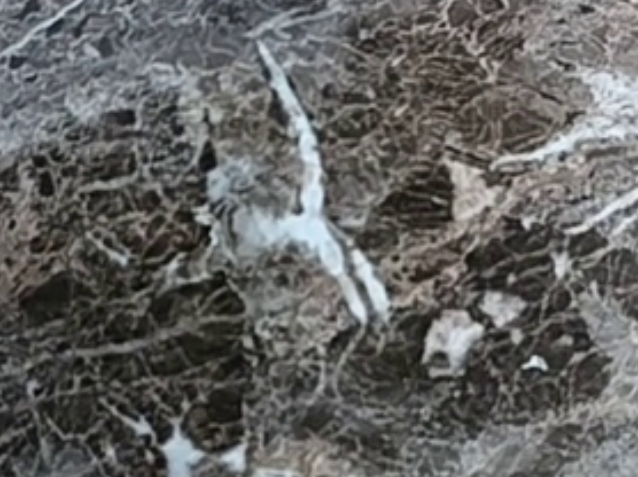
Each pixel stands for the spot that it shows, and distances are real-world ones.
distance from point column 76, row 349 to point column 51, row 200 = 3.4 centimetres
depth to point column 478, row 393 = 17.9 centimetres
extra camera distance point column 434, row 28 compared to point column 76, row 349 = 3.1 centimetres
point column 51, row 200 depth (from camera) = 16.9 centimetres
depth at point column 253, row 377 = 17.0 centimetres
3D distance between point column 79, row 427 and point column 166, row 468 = 2.1 centimetres
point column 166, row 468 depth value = 16.3 centimetres
